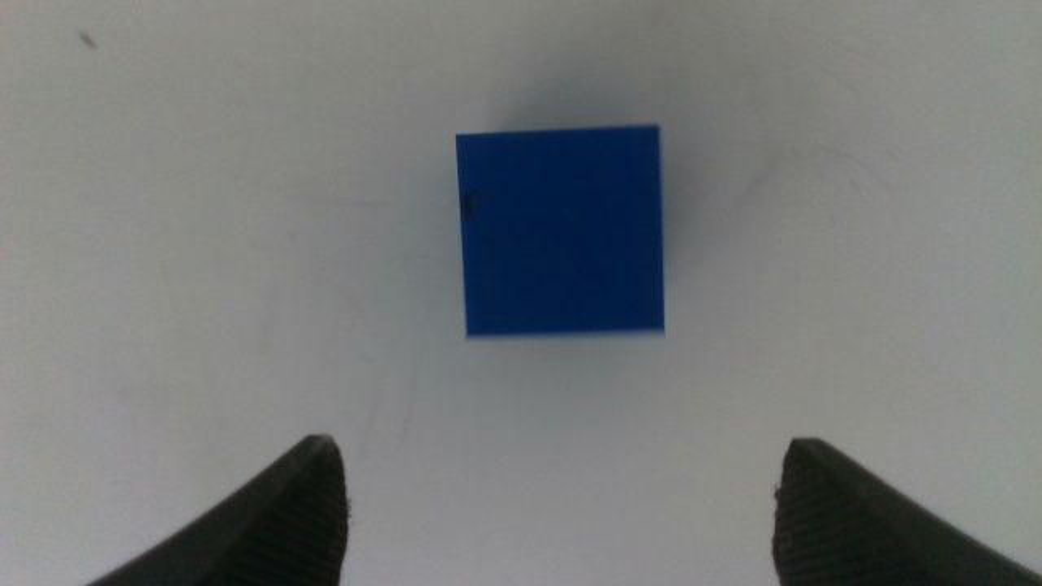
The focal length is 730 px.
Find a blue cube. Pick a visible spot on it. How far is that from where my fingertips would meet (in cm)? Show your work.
Where the fingertips would meet: pixel (555, 495), depth ≈ 11.9 cm
Blue cube: pixel (559, 186), depth ≈ 17.7 cm
Ahead = object depth - fingertip depth = 17.7 - 11.9 = 5.8 cm
Right of the fingertips ≈ 0.4 cm
Down from the fingertips ≈ -5.9 cm
Distance = √(ahead² + right² + down²) = √(5.8² + 0.4² + (-5.9)²) = 8.3 cm
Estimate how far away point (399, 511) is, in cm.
24.4
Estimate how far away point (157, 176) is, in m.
0.236
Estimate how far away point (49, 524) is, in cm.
25.0
